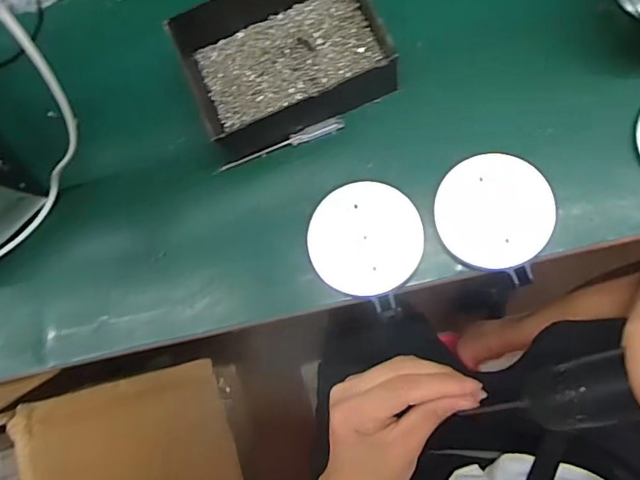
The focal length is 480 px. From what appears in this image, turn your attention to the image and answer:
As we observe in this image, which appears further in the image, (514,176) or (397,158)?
(514,176)

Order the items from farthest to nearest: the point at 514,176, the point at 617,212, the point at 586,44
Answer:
the point at 514,176 > the point at 586,44 > the point at 617,212

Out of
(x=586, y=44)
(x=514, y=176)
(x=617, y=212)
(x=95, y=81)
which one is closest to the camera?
(x=617, y=212)

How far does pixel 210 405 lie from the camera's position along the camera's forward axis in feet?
1.666

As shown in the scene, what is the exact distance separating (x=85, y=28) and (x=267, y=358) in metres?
0.523

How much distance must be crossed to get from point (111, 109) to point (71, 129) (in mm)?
111

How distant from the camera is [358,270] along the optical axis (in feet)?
1.309

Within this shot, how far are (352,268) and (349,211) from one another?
0.161ft

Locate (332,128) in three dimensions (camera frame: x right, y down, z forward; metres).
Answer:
(0.012, -0.099, 0.425)

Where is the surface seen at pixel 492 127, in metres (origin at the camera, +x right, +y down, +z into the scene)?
(0.149, -0.097, 0.401)

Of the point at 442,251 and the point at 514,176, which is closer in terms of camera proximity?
the point at 442,251

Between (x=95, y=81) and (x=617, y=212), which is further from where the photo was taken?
(x=95, y=81)

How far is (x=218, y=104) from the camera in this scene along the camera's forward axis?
44.1 centimetres

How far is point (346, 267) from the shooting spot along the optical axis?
0.401m

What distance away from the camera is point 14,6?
490 mm

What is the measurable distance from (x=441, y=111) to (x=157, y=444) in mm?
400

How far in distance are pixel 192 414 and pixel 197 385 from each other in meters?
0.028

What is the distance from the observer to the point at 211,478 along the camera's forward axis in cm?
48.6

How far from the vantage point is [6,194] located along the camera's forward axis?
1.373ft

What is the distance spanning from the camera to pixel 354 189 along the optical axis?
41.1cm

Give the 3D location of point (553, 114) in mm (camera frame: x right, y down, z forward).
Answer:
(204, -110, 401)

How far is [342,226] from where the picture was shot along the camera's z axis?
0.407 metres

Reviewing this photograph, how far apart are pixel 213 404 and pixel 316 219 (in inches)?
9.40
